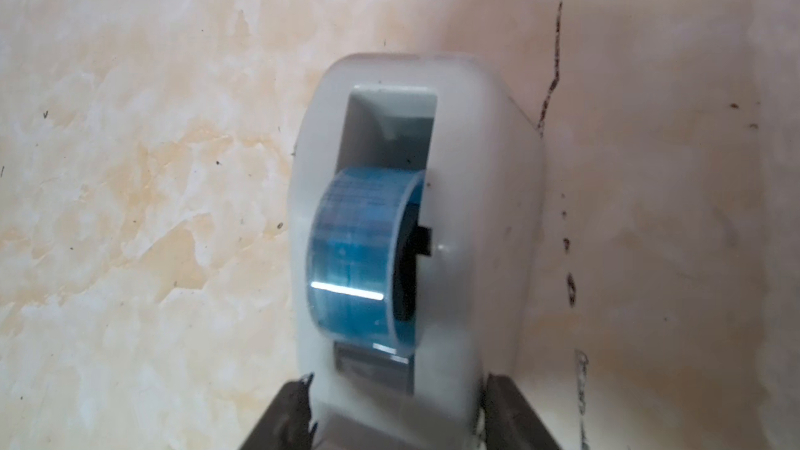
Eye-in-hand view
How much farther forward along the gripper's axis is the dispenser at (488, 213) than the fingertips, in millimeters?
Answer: 12 mm.
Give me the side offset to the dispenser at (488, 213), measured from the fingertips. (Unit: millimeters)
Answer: Right by 20 mm.
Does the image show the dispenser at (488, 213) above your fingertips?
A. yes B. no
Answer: A
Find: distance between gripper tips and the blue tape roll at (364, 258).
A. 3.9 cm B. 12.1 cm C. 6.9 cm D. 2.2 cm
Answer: A
